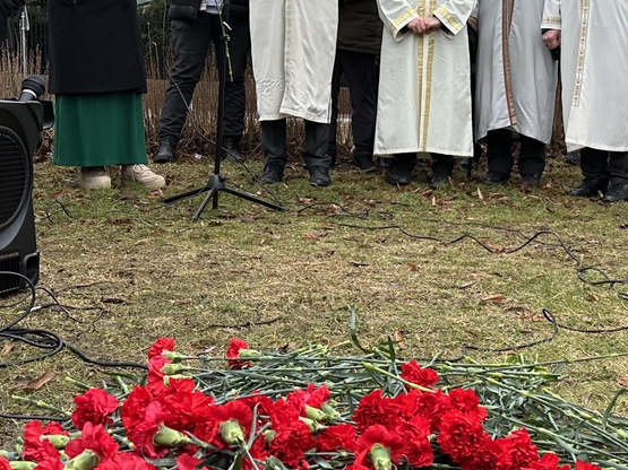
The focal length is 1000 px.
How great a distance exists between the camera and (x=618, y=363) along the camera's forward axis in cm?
261

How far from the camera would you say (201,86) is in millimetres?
8114

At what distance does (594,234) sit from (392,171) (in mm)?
2125

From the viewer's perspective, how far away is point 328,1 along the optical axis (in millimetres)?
6279

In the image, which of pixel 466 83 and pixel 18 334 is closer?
pixel 18 334

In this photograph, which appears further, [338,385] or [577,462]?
[338,385]

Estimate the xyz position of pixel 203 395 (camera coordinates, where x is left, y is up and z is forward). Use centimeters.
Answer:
(16, -24, 151)

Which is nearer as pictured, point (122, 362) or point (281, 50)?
point (122, 362)

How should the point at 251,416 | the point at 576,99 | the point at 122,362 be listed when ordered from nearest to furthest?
the point at 251,416
the point at 122,362
the point at 576,99

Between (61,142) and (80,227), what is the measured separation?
50.0 inches

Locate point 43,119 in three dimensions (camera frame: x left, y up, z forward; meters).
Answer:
(0.94, 0.41, 3.62)

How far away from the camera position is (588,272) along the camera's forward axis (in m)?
3.79

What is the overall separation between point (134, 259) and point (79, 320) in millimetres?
969

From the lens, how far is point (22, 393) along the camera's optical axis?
245 cm

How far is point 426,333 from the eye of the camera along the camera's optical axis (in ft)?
9.56

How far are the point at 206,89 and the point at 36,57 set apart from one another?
9.60 ft

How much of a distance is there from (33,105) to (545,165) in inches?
192

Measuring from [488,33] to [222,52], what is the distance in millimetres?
1794

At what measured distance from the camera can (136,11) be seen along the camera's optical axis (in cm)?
587

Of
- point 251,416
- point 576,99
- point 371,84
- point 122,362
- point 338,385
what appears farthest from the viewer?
point 371,84

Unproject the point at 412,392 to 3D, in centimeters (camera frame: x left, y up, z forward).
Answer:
(-17, -27, 173)

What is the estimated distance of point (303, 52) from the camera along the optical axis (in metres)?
6.27

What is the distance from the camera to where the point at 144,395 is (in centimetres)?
156
